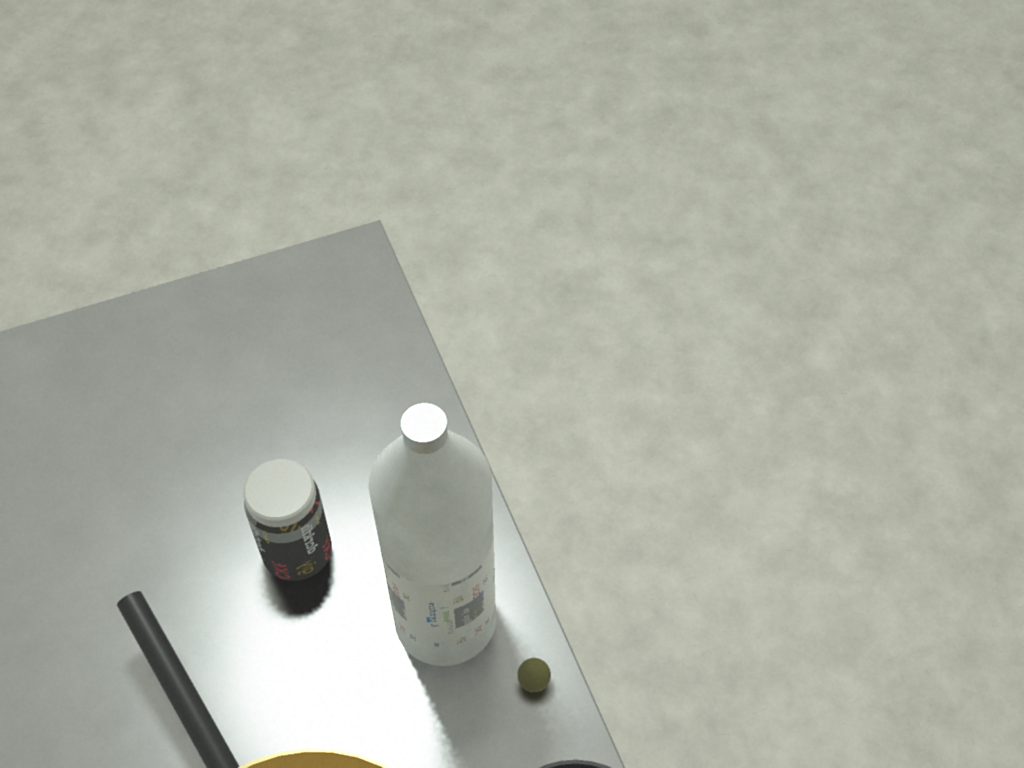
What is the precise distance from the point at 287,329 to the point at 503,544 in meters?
0.321

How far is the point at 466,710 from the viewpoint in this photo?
3.544 ft

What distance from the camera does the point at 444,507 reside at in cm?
90.1

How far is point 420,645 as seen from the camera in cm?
107.5

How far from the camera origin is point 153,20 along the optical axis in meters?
2.574

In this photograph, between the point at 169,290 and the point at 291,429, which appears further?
the point at 169,290

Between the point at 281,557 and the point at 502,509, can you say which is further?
the point at 502,509

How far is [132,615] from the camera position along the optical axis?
105.1 centimetres

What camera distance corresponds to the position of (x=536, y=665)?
1.073m

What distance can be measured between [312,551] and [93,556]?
0.679 feet

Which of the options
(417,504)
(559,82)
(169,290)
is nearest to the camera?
(417,504)

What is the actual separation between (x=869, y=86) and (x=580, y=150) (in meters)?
0.571

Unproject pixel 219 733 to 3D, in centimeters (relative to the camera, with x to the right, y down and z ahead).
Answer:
(-22.8, 27.3, 102.4)

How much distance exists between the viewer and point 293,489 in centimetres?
106.8

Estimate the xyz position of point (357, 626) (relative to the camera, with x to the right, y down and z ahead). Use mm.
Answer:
(-132, 207, 1122)

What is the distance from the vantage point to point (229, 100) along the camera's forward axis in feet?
8.031

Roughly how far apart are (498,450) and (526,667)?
953 mm
